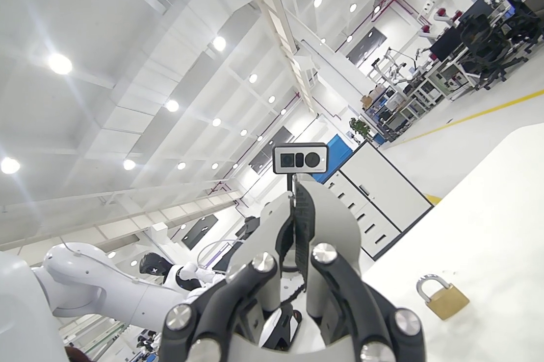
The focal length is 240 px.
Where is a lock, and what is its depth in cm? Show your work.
Pixel: (443, 299)
Edges: (428, 307), (450, 283)
Size in pixels = sqrt((450 - 428)**2 + (307 - 283)**2) = 33 px
Real size ~ 4.3 cm
Depth = focal length * real size / size in pixels = 240 * 4.3 / 33 = 31.3 cm
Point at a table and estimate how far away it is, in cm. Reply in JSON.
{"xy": [505, 196], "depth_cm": 37.6}
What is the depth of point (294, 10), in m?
3.92
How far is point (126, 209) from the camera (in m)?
4.68
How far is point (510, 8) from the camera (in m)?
2.77
